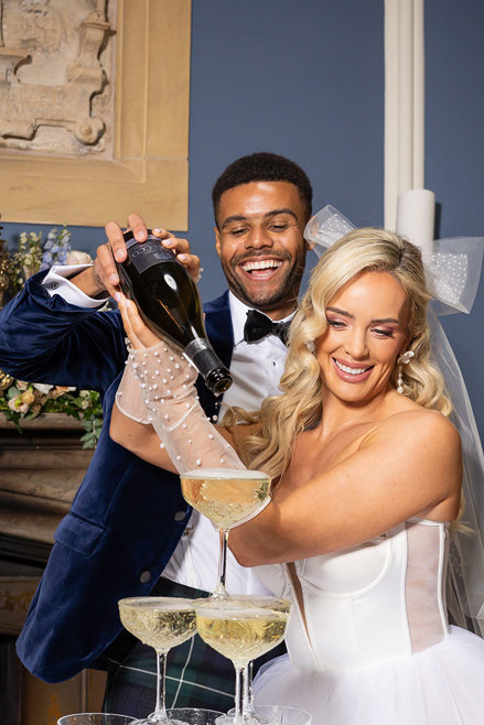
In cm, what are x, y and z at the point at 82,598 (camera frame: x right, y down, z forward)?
(-28, 41, 180)

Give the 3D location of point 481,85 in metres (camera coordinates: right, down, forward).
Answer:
(0.81, -0.93, 3.63)

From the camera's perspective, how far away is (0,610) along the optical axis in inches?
122

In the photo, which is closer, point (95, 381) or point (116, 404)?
point (116, 404)

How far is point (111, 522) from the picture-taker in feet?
5.81

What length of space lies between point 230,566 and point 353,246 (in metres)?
0.62

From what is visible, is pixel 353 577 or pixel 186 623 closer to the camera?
pixel 186 623

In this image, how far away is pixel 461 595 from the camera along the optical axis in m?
1.98

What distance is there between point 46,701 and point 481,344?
6.04 feet

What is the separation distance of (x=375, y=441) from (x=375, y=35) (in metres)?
2.34

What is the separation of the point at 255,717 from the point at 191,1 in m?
2.77

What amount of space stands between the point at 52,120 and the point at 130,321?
7.02ft

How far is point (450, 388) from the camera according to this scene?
1.91 meters

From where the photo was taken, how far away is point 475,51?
3639 mm

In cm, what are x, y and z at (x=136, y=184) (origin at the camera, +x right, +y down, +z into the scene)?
(-33, -56, 335)

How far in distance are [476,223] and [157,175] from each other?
109cm

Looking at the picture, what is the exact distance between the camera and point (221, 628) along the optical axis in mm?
1106

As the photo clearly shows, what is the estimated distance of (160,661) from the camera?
122cm

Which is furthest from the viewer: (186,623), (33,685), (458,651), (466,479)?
(33,685)

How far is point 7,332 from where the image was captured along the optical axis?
1.81m

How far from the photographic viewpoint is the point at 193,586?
191 cm

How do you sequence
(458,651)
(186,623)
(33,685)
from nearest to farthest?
(186,623), (458,651), (33,685)
